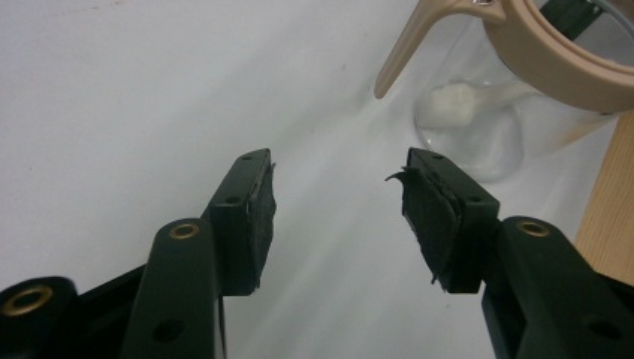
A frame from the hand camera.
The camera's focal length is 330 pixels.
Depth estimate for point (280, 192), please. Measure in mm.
178 mm.
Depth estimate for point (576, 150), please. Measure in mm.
221 mm.
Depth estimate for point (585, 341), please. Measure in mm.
47 mm.
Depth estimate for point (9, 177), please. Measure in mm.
161 mm.
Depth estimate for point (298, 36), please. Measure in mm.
224 mm.
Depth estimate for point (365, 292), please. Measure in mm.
164 mm.
